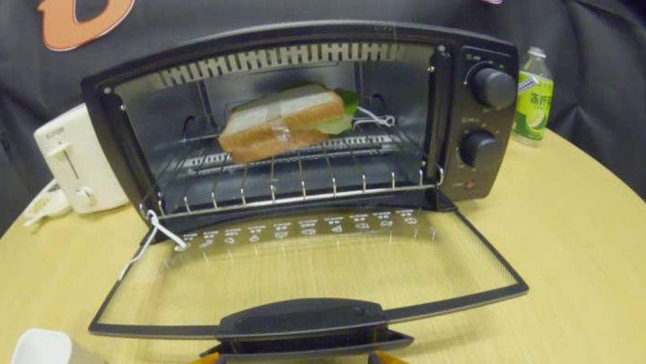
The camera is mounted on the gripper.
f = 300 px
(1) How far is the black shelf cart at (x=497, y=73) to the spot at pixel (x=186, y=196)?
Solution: This image doesn't seem to have a black shelf cart in it.
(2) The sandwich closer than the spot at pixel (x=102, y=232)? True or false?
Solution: true
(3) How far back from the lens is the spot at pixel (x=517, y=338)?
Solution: Approximately 14.8 centimeters.
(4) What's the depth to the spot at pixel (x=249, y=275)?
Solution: Estimated at 21.5 centimeters.
